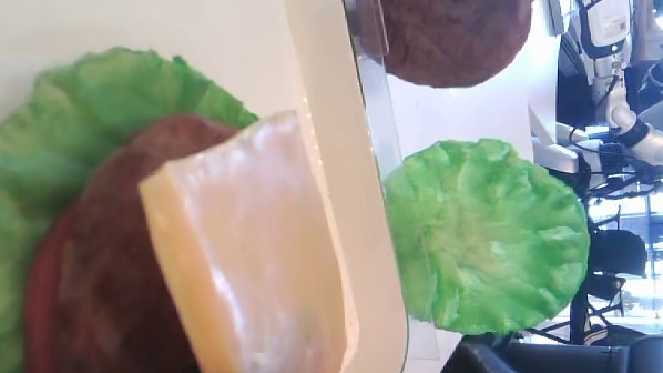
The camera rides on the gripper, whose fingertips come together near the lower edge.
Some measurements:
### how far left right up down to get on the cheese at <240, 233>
21 millimeters to the left, 34 millimeters up

